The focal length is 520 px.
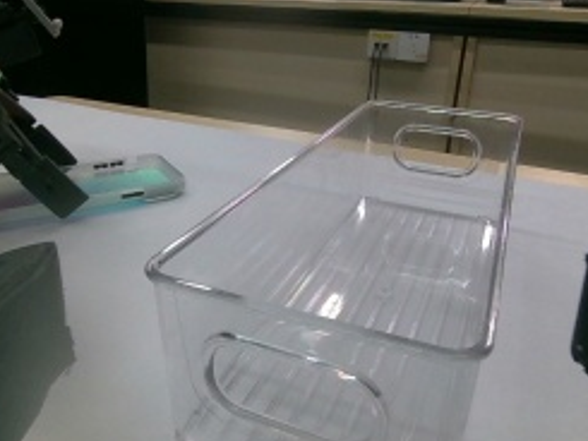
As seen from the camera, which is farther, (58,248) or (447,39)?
(447,39)

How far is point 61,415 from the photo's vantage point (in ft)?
0.64

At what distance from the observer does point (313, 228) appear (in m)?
0.29

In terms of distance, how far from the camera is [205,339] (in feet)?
0.50

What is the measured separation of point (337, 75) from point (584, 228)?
130.4 centimetres

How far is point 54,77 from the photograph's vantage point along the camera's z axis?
50.33 inches

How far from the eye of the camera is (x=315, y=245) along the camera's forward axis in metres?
0.30

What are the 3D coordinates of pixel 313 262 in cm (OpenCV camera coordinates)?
(1.1, 2.4, 30.0)

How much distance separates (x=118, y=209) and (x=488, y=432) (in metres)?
0.27

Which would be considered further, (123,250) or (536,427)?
(123,250)

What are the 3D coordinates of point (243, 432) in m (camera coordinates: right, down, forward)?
(-0.017, 0.069, 0.168)

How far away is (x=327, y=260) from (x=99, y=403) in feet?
0.49

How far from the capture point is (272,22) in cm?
156.5

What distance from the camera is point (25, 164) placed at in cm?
30.2

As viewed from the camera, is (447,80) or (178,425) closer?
(178,425)

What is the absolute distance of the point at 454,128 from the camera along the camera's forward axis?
0.35m

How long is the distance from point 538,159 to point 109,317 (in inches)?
58.25

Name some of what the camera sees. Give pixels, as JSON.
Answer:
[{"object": "clear plastic bin", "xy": [339, 298]}]
